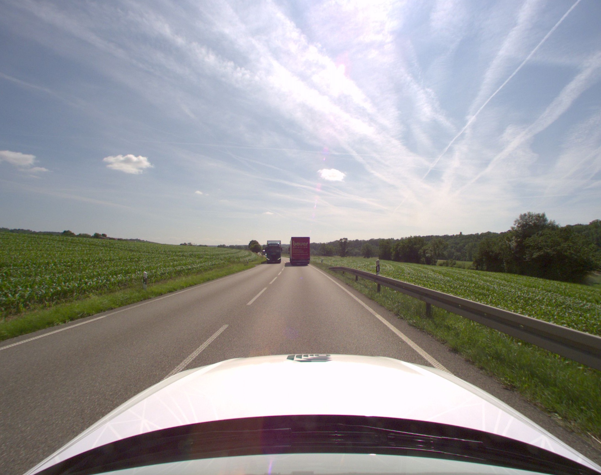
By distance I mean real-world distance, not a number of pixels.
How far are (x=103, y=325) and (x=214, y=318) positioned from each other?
95.4 inches

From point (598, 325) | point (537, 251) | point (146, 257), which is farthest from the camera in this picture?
point (537, 251)

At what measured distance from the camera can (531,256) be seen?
46967mm

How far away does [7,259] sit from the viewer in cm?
2077

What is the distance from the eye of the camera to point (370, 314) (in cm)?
646

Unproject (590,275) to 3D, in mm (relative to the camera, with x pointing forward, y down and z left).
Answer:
(37116, 5374, -41421)

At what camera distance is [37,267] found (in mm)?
18626

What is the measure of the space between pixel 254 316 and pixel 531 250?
58.9 metres

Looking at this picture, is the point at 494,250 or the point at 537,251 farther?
the point at 494,250

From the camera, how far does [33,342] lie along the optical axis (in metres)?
4.95

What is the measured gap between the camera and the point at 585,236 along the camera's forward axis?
4115cm

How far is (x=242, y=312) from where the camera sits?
23.3 feet

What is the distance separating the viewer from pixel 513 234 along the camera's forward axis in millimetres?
56816

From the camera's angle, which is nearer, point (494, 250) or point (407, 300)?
point (407, 300)

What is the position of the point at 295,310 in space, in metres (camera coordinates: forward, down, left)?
(7.15, 1.96, 0.13)

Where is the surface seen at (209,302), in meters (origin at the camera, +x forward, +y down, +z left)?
(8.78, 2.13, 2.99)

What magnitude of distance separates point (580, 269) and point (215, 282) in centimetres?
5130

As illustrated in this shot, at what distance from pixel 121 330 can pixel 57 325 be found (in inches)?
75.1

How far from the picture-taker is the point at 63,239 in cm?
4785

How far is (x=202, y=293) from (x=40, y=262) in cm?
1817

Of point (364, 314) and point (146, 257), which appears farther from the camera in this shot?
point (146, 257)

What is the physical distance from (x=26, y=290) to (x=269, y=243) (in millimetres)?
37145

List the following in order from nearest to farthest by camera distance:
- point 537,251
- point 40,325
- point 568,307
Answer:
point 40,325 < point 568,307 < point 537,251
